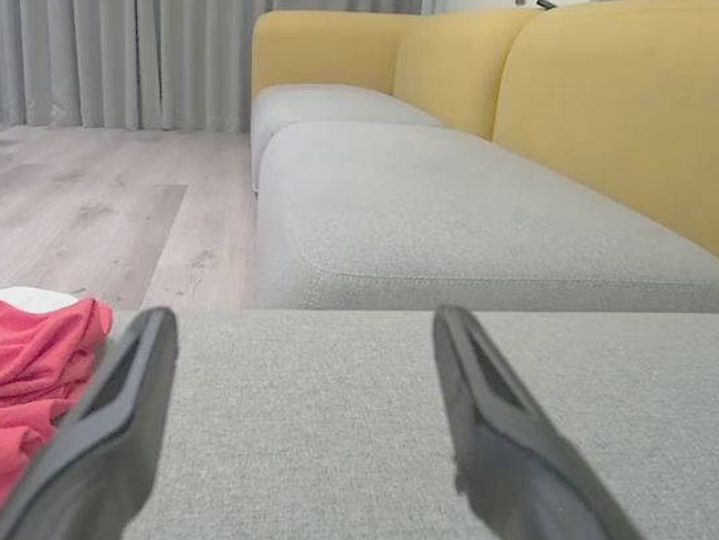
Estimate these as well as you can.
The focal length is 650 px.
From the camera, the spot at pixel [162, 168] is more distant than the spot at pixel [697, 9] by 1.58 m.
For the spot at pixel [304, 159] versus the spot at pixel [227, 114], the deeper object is the spot at pixel [227, 114].
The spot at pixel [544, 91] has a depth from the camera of 1.47 m.
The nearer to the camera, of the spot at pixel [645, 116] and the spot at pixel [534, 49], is the spot at pixel [645, 116].
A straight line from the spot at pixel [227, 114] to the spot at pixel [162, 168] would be 1.14 m long.
